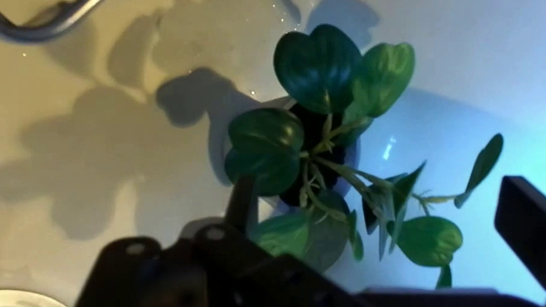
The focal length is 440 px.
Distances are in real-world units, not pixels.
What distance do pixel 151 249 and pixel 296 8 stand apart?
27.0cm

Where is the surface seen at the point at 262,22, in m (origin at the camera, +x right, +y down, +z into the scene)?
(-0.008, -0.097, 0.324)

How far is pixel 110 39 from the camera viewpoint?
0.874ft

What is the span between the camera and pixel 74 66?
258 millimetres

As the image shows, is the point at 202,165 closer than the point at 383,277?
Yes

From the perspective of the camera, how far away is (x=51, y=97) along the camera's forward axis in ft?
0.829

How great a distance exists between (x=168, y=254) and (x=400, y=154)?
0.314 meters

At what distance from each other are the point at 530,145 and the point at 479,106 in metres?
0.048

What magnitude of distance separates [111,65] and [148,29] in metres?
0.033

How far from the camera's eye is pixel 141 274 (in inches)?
3.91

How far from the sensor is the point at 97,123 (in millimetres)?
270

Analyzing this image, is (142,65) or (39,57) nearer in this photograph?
(39,57)

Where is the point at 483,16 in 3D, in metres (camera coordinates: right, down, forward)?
(0.141, -0.093, 0.290)

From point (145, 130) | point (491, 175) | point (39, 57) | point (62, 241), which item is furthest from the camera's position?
point (491, 175)

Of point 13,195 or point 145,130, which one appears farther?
point 145,130

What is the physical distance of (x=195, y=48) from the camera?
299 millimetres

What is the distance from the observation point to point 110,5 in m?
0.264

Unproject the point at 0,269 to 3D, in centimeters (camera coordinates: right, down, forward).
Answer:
(-14.6, 6.3, 24.9)

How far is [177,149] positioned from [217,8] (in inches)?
3.95

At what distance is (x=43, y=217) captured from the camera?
0.848 ft

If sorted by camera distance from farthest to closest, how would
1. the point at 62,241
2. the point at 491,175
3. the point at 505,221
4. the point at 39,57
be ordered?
the point at 491,175 > the point at 62,241 > the point at 39,57 > the point at 505,221

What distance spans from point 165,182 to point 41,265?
8.4 centimetres

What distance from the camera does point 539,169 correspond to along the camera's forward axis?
329 mm
